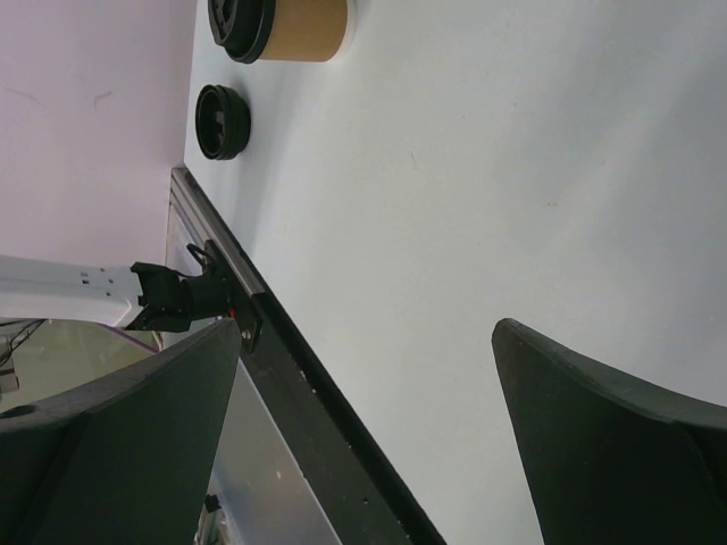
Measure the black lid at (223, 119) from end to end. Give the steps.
Real size ≈ 8.6 cm
Edge pixels: (223, 86), (223, 159)
Size in pixels = 159 - 86 = 73 px
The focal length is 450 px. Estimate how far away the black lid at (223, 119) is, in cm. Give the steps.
Depth = focal length × real size / size in pixels = 450 × 8.6 / 73 = 53.0 cm
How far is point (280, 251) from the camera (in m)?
0.536
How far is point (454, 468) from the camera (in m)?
0.353
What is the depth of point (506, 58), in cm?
27.4
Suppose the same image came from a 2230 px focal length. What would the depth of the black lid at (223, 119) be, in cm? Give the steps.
Depth = focal length × real size / size in pixels = 2230 × 8.6 / 73 = 262.7 cm
